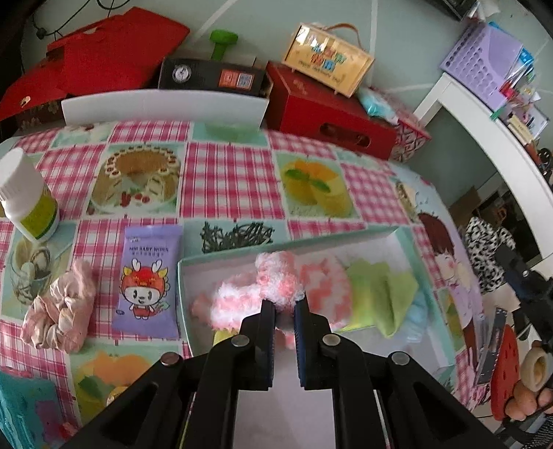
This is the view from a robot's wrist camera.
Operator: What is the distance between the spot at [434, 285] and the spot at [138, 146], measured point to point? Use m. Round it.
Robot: Just about 0.48 metres.
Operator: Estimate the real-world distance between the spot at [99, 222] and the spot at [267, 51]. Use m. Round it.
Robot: 0.59 metres or so.
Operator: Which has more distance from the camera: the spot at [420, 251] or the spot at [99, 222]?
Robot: The more distant is the spot at [420, 251].
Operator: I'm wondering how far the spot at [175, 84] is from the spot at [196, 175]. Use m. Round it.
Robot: It's about 0.18 metres.
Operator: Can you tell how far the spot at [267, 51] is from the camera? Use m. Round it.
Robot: Roughly 0.49 metres from the viewpoint.
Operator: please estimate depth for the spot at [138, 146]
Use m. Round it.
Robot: Somewhere near 0.24 metres.
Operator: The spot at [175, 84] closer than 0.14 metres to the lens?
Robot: Nope.
